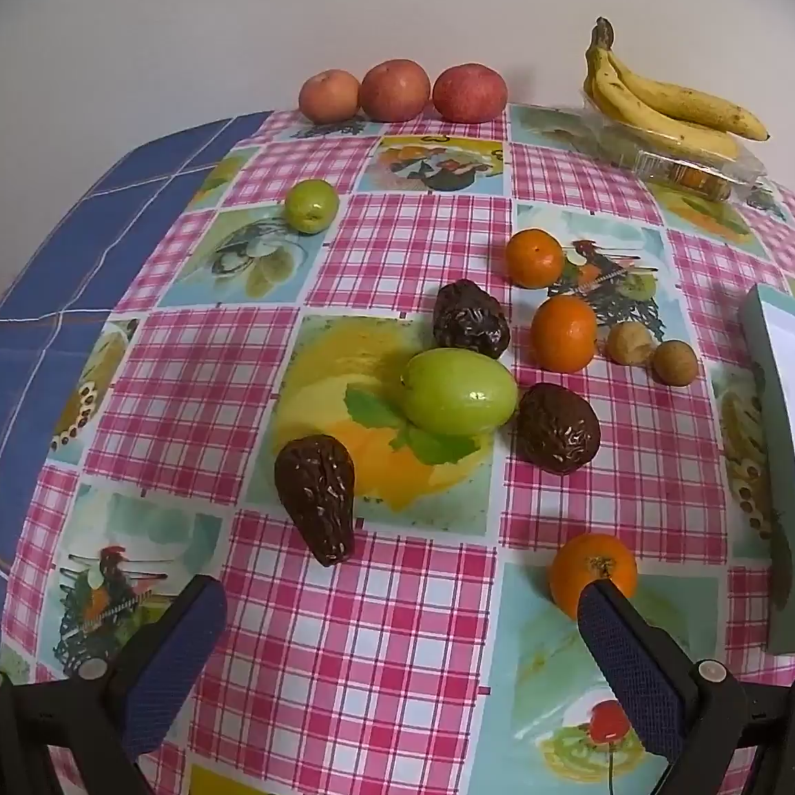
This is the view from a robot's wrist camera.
1. Work out how far the small green fruit @ (311,205) is from the large green fruit @ (458,390). In mm, please. Roughly is fine. Reply in plain English.
I'd say 180 millimetres.
2. Please compare the small green fruit @ (311,205) and the large green fruit @ (458,390) and say which is nearer to the camera. Reply in plain English.
It looks like the large green fruit is nearer.
3. Teleop here, how wide is the large green fruit @ (458,390) so I can set the jaws, in mm? Roughly is fine. Reply in plain English.
I'd say 51 millimetres.
